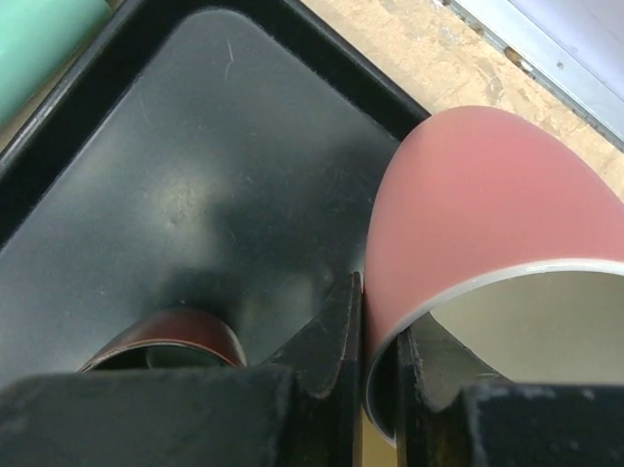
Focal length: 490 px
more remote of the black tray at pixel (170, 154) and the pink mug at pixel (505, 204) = the black tray
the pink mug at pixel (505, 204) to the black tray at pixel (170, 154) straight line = 0.178 m
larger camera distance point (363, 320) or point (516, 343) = point (516, 343)
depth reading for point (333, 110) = 0.247 m
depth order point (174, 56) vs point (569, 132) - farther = point (569, 132)
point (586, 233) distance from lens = 0.088 m
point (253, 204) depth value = 0.248 m
